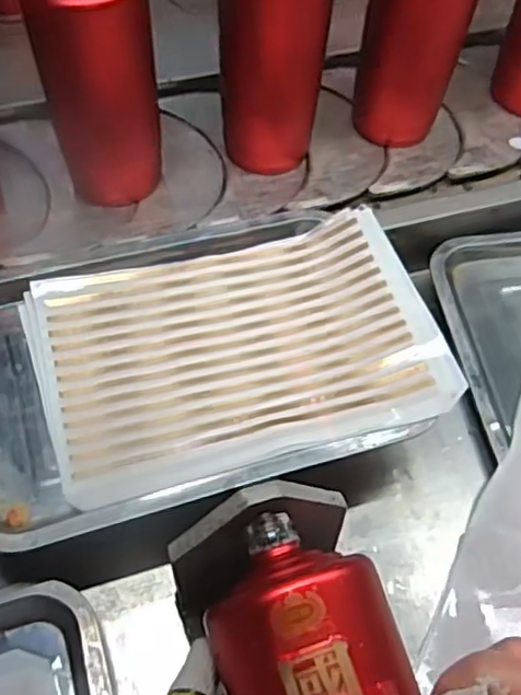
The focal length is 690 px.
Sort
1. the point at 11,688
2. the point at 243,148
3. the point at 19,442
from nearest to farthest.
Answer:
the point at 11,688 < the point at 19,442 < the point at 243,148

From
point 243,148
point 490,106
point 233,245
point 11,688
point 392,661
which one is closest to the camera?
point 392,661

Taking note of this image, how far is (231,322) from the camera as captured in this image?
0.48 meters

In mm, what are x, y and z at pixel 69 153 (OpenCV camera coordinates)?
(-151, -151, 562)

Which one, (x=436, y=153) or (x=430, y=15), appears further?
(x=436, y=153)

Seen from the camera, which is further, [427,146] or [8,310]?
[427,146]

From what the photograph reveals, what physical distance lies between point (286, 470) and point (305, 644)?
0.468ft

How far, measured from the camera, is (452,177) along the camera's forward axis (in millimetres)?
629

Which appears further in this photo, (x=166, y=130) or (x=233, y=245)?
(x=166, y=130)

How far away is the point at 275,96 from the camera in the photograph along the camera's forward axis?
574 millimetres

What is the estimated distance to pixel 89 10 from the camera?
0.48 m

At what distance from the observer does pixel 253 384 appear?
45.4 centimetres

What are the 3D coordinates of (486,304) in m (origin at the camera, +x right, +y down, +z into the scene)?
(0.185, -0.033, 0.569)

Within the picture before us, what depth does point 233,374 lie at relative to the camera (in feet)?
1.51

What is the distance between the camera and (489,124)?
2.219 ft

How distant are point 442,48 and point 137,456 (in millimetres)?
420

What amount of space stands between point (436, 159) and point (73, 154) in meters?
0.32

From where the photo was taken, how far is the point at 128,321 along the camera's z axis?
1.586ft

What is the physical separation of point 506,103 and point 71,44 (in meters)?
0.41

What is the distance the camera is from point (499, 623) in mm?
386

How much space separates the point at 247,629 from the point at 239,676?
20 millimetres

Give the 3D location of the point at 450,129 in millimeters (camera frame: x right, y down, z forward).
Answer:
(177, -200, 665)

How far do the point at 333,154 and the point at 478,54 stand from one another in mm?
259
